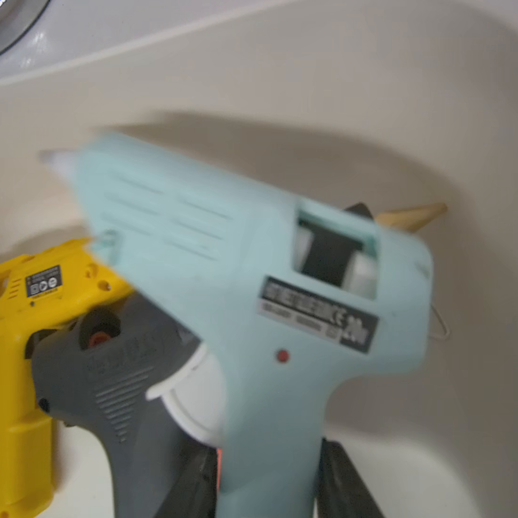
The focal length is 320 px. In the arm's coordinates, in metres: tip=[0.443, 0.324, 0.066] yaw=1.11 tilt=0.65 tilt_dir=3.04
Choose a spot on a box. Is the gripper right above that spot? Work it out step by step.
Box: pixel (312, 20)
Spot straight below the gripper: (247, 449)
Error right in the image ≈ 0.023 m
Error up in the image ≈ 0.096 m
Image right, in the arm's axes = (cos(yaw), sin(yaw)) = (cos(1.11), sin(1.11)) = (0.445, 0.896)
Image up, in the arm's axes = (-sin(yaw), cos(yaw)) = (-0.896, 0.445)
Move = error right × image right + error up × image up = 0.023 × (0.445, 0.896) + 0.096 × (-0.896, 0.445) = (-0.076, 0.063) m
New position = tip + move = (0.443, 0.324) + (-0.076, 0.063) = (0.367, 0.387) m
Distance to move = √((-0.076)² + 0.063²) = 0.099 m
Lined up (within 0.02 m)? 0.099 ≥ 0.02, so no
